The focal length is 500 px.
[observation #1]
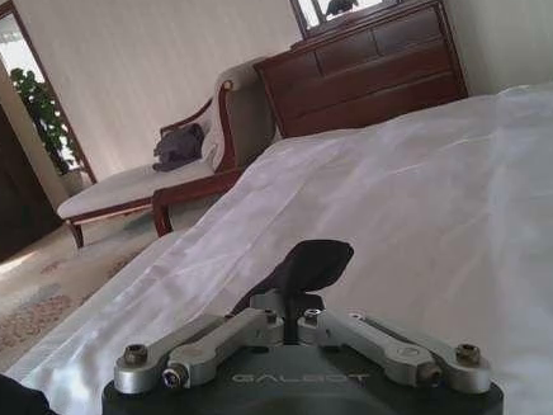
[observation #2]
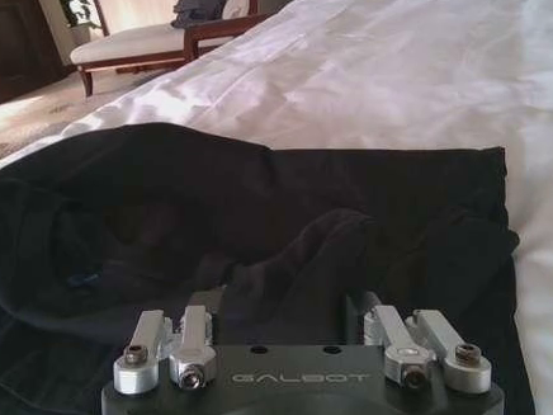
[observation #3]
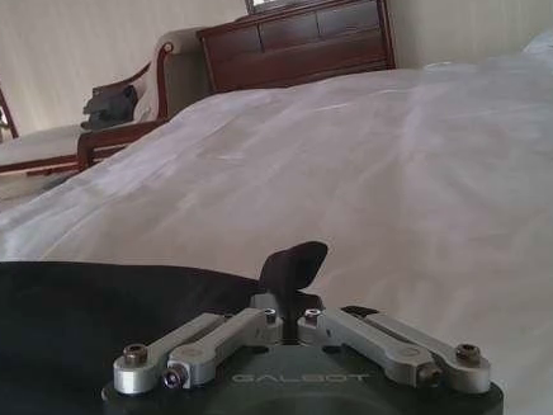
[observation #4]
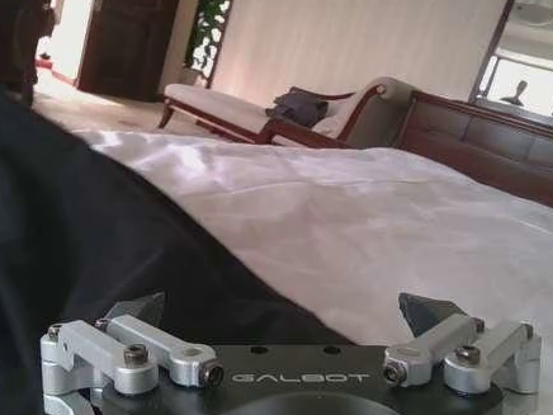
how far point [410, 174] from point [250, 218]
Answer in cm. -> 72 cm
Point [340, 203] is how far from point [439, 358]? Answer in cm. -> 56 cm
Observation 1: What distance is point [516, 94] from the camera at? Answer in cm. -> 127 cm
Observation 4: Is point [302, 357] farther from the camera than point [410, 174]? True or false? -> false
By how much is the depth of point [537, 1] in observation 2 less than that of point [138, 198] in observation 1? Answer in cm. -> 266 cm
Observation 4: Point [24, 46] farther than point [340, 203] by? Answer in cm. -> 248 cm
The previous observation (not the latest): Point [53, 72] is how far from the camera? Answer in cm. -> 396 cm
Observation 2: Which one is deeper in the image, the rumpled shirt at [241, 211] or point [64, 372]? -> the rumpled shirt at [241, 211]
